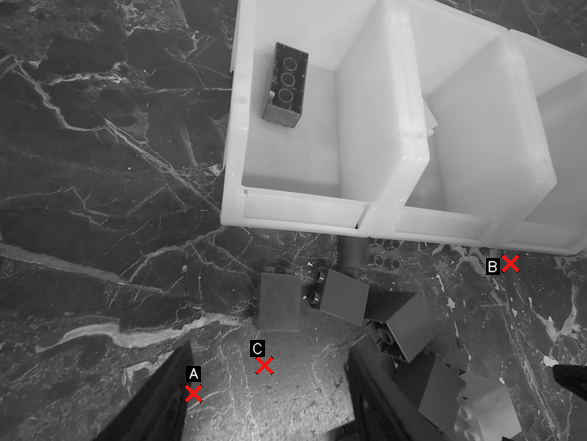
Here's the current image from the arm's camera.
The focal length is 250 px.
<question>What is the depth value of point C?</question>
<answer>Roughly 0.186 metres.</answer>
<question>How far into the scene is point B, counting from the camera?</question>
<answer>It's 0.297 metres away.</answer>
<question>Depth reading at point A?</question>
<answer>Estimated at 0.165 metres.</answer>
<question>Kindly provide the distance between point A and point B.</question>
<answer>0.339 metres or so.</answer>
